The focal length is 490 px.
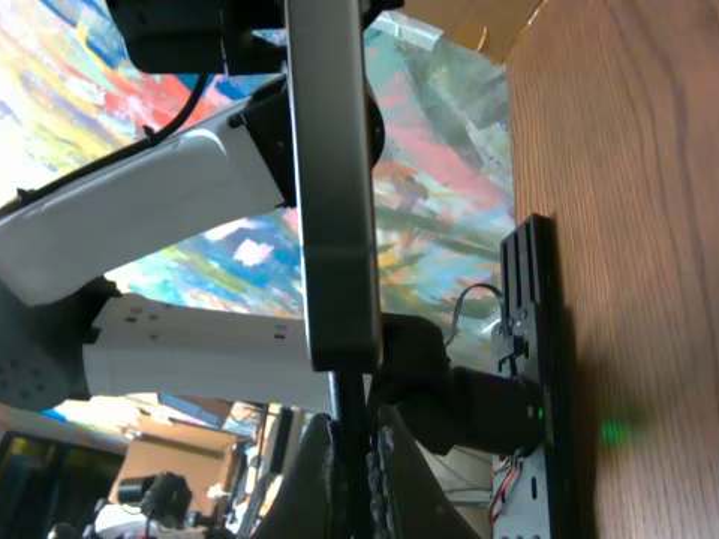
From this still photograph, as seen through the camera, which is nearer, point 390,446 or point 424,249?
point 390,446

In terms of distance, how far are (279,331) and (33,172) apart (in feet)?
3.65

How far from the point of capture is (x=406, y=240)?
115.4 cm

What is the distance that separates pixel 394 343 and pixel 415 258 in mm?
860

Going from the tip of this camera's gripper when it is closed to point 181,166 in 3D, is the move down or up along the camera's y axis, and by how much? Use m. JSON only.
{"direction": "up", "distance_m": 0.089}

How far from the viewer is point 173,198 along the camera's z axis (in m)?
0.26

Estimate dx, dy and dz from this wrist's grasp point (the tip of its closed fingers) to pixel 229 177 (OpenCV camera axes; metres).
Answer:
(-0.065, -0.083, 0.160)

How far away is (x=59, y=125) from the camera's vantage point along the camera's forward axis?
99.4 centimetres

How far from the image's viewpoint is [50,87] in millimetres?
916

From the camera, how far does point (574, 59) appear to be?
53.3 centimetres

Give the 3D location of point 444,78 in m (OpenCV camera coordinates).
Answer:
(0.136, -0.308, 0.787)

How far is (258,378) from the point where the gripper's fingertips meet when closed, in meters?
0.24

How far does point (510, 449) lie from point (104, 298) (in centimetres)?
31.7

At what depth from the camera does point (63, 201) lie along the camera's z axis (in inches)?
10.26

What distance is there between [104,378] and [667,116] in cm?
45.0

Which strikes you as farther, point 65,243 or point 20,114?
point 20,114

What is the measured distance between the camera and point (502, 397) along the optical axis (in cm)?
37.6

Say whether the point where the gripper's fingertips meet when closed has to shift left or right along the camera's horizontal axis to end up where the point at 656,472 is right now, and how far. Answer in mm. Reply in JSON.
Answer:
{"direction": "right", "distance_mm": 184}

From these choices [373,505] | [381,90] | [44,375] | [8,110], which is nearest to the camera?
[373,505]

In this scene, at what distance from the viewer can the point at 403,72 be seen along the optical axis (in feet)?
2.58

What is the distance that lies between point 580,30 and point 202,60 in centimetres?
46.4

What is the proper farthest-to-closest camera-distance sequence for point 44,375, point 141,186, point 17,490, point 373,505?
point 17,490 > point 44,375 > point 141,186 > point 373,505

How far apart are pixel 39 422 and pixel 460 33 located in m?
4.60

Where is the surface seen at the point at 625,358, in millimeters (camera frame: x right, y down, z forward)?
(188, 63, 349)

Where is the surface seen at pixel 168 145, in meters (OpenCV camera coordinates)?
(-0.101, -0.065, 0.252)

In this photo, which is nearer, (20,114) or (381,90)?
(381,90)

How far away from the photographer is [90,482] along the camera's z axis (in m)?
4.18
